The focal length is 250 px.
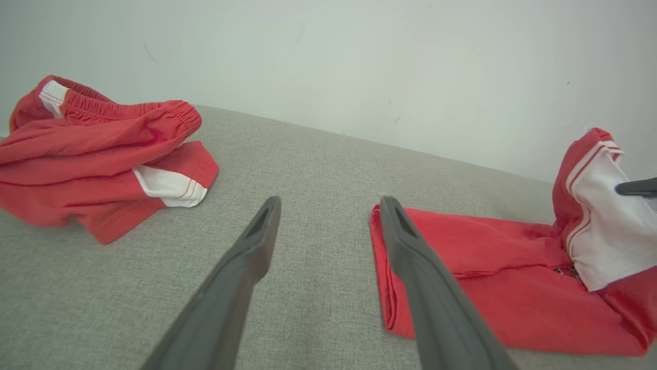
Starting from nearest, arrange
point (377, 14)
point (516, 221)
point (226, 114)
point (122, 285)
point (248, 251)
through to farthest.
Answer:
point (248, 251), point (122, 285), point (516, 221), point (226, 114), point (377, 14)

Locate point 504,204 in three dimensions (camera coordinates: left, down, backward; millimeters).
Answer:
(-252, 39, -348)

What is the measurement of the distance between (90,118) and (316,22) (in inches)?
16.97

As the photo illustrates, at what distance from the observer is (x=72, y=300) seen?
14.7 centimetres

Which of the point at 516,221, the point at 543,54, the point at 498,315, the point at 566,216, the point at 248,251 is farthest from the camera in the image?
the point at 543,54

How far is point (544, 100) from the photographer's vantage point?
596 millimetres

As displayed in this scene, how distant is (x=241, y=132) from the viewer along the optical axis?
1.157ft

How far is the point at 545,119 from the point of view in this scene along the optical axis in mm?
624

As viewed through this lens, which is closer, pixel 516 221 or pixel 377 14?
pixel 516 221

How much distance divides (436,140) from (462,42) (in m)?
0.227

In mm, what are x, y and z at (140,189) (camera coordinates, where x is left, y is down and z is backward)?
(141, 9, -186)

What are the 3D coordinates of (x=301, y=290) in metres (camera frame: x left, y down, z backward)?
(0.018, 0.082, -0.182)

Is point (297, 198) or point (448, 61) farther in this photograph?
point (448, 61)

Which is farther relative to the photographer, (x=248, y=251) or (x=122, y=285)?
(x=122, y=285)

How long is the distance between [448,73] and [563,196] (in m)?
0.399

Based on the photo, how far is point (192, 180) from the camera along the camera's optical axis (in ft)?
0.718

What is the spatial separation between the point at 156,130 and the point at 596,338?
1.328 feet

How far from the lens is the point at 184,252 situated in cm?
18.6

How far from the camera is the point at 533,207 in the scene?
0.368 metres

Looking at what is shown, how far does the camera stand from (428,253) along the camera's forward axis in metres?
0.073

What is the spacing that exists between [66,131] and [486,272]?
0.367m

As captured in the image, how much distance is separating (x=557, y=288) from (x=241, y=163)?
1.150ft

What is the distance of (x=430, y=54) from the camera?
538 millimetres
